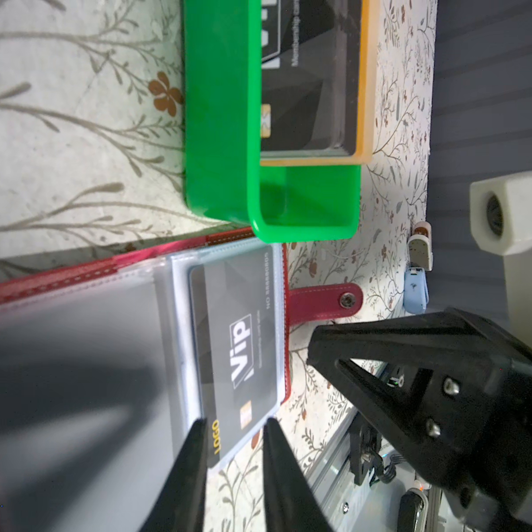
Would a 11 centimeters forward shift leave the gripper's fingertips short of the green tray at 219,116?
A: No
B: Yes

A

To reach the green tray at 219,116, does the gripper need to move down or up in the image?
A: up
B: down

A

